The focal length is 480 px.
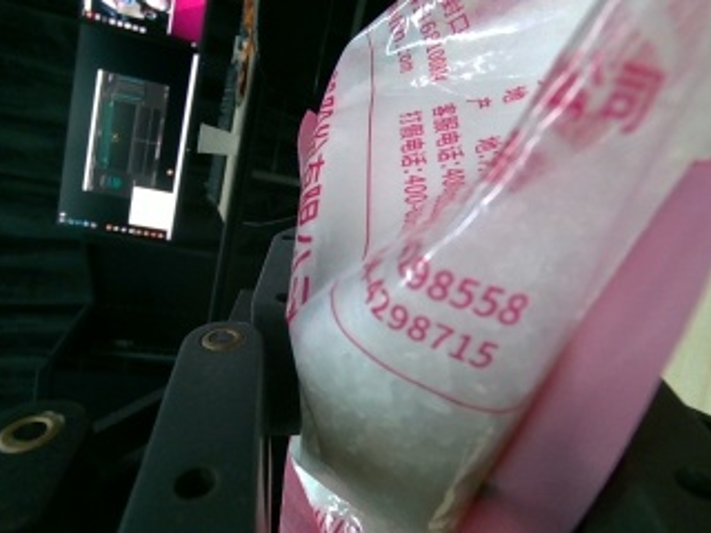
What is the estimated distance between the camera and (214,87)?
157.0 cm

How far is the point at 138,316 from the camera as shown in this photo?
1784mm

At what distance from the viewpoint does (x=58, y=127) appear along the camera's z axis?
171.6 centimetres

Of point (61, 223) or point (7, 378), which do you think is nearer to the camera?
point (61, 223)

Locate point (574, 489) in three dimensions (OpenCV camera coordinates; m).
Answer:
(0.028, 0.028, 0.061)

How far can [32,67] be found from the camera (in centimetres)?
166.0

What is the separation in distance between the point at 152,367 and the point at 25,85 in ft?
3.601

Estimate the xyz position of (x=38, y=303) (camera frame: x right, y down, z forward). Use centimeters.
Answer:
(-123.2, 14.3, 183.6)

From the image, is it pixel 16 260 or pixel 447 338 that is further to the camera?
pixel 16 260

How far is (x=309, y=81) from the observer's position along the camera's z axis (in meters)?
1.144

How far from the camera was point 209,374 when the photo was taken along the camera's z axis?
7.2cm

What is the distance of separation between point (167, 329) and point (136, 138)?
2.341 feet

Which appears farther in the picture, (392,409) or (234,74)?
(234,74)

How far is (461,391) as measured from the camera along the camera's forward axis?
65 millimetres

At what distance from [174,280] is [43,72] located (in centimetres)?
86.7

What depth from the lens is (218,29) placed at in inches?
60.78

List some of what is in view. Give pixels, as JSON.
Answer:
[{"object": "film", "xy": [456, 289]}]

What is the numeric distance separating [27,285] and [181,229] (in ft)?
2.331
